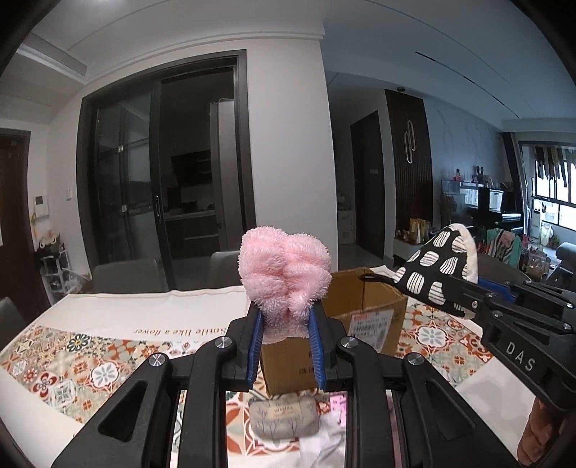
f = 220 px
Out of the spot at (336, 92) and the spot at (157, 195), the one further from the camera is the spot at (336, 92).
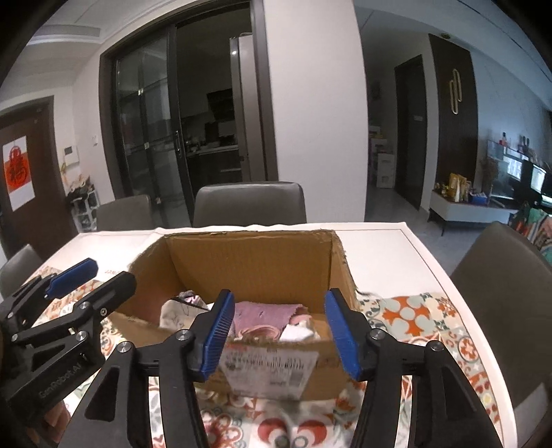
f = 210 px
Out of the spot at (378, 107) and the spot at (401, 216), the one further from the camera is the spot at (378, 107).
